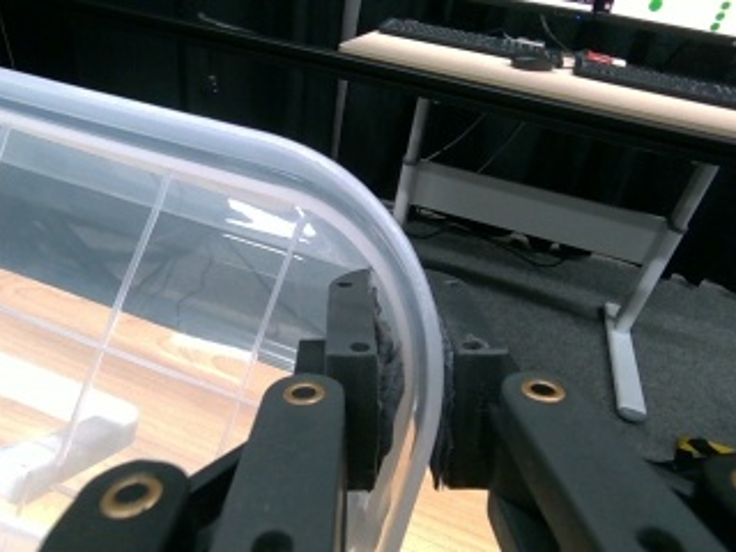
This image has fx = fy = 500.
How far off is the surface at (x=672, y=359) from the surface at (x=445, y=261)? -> The real-world distance between the surface at (x=445, y=261) and the surface at (x=672, y=359) is approximately 2.5 feet.
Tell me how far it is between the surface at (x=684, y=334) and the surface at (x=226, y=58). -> A straight line from the surface at (x=684, y=334) to the surface at (x=226, y=58) would be 5.6 feet long.
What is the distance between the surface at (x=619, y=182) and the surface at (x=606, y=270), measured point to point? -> Between the surface at (x=619, y=182) and the surface at (x=606, y=270), the distance is 1.2 feet.
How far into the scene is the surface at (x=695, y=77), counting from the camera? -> Measured from the camera, the surface at (x=695, y=77) is 3.9 feet away.
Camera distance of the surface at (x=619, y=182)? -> The surface at (x=619, y=182) lies at roughly 5.8 feet from the camera.
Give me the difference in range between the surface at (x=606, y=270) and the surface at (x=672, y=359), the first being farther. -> The surface at (x=606, y=270) is more remote from the camera than the surface at (x=672, y=359) by 1.3 feet.
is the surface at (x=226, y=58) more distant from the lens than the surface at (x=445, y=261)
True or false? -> false
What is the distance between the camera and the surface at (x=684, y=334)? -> From where the picture was taken, the surface at (x=684, y=334) is about 5.5 feet away.
